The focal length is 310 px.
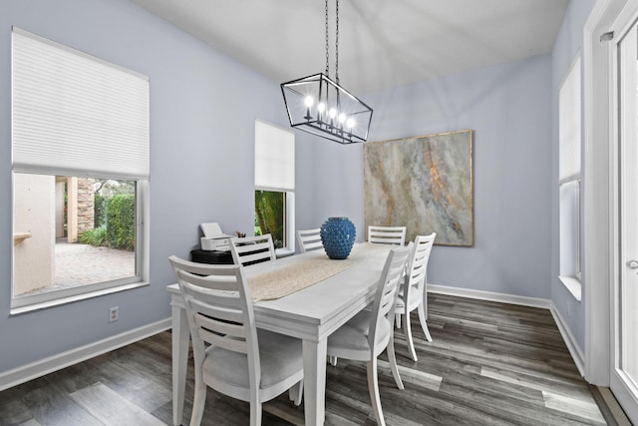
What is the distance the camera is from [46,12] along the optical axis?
7.16 feet

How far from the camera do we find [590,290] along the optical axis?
201 cm

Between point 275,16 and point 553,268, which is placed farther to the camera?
point 553,268

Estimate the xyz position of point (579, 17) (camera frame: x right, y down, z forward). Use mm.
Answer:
(1915, -1436, 2289)

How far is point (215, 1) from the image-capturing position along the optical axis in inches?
105

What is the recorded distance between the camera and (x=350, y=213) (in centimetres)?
479

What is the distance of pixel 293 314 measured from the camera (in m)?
1.31

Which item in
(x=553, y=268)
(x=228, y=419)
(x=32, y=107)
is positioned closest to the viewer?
(x=228, y=419)

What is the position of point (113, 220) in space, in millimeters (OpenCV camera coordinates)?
(-1817, 70, 2750)

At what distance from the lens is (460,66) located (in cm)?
384

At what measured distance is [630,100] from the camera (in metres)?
1.81

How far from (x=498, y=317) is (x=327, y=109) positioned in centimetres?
274

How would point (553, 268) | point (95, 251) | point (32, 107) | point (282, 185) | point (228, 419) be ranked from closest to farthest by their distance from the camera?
point (228, 419) < point (32, 107) < point (95, 251) < point (553, 268) < point (282, 185)

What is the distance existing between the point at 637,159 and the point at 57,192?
381 cm

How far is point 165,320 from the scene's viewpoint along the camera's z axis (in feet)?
9.71

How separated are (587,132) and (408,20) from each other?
1797mm

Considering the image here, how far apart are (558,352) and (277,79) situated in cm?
423

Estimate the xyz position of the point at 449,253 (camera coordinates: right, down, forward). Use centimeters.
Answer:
(170, 54, 408)

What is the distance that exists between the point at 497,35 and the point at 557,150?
51.9 inches

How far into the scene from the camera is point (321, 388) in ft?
4.33

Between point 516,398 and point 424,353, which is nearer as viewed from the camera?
point 516,398

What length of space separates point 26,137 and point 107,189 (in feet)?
2.21

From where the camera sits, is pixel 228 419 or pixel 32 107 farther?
pixel 32 107
